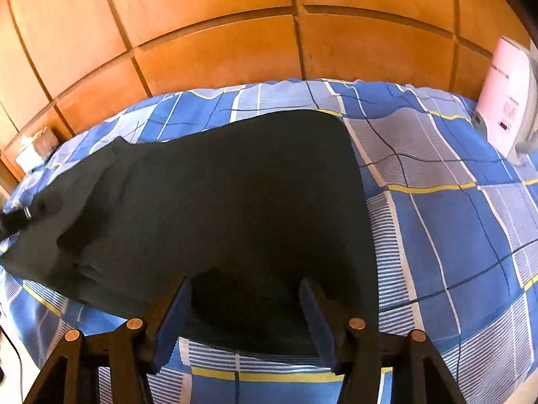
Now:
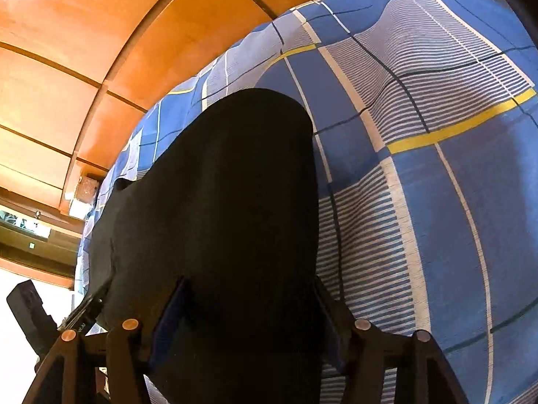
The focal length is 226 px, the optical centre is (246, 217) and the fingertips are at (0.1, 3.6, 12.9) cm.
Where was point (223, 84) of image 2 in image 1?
[254, 107]
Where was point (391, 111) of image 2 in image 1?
[390, 169]
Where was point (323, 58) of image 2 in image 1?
[345, 125]
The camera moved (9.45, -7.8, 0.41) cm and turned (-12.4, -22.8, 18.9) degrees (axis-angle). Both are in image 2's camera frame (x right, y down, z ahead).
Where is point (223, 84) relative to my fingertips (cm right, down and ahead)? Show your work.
Match in image 1: (254, 107)
Lens distortion: large, but it mostly cancels out here
With the camera's turn undone = (254, 107) rotated by (12.4, 22.8, -18.9) degrees = (302, 15)
Disparity in x = 302 - 223 = 79 px
Pixels from centre = 302 - 246 = 56 px
Depth = (focal length * move right - pixels from centre * move ahead) / disparity = (226 * 9.45 - 56 * 0.41) / 79 = (2135.7 - 22.96) / 79 = 2112.74 / 79 = 26.7 cm
Right of the camera: about -3.2 cm
Down from the camera: about -17.9 cm
Offset = (right, down, depth) - fingertips = (-3.2, -17.9, 26.7) - (0.1, 3.6, 12.9) = (-3.3, -21.5, 13.8) cm
Between the fingers? no
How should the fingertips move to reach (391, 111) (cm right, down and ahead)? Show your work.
Match in image 1: (390, 169)
Lens distortion: too large to triangulate
Depth by eye: about 11.3 cm
Right of the camera: about 9.4 cm
Down from the camera: about -6.9 cm
Offset = (right, down, depth) - fingertips = (9.4, -6.9, 11.3) - (0.1, 3.6, 12.9) = (9.3, -10.5, -1.6) cm
Between the fingers? no
